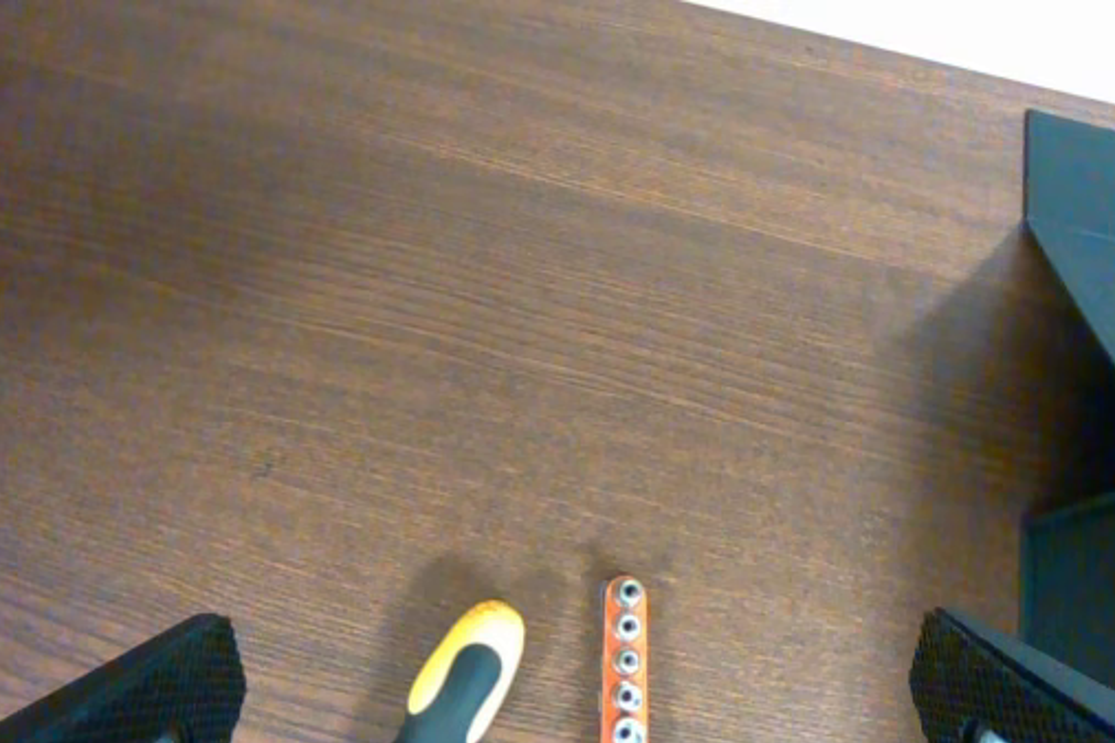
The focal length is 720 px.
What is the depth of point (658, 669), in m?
0.282
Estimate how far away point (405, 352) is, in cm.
32.1
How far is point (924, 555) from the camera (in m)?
0.308
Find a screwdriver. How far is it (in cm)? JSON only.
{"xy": [471, 667], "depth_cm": 24.8}
